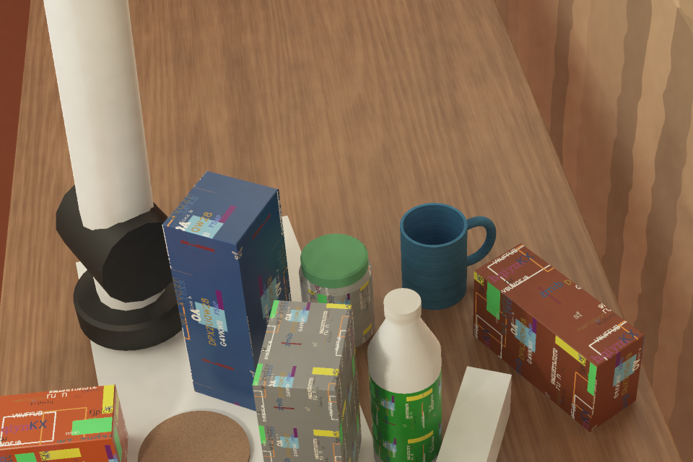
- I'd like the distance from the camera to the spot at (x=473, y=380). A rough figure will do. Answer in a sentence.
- I'd say 118 centimetres.
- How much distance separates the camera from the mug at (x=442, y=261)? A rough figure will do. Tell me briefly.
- Around 127 centimetres.
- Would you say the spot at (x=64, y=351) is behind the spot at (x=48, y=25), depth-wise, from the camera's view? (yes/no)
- Yes
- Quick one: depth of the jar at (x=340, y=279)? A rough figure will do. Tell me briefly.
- Approximately 122 centimetres.
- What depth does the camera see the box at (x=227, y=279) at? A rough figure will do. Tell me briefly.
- Looks like 112 centimetres.
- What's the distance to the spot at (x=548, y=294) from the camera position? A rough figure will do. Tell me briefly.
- Close to 120 centimetres.
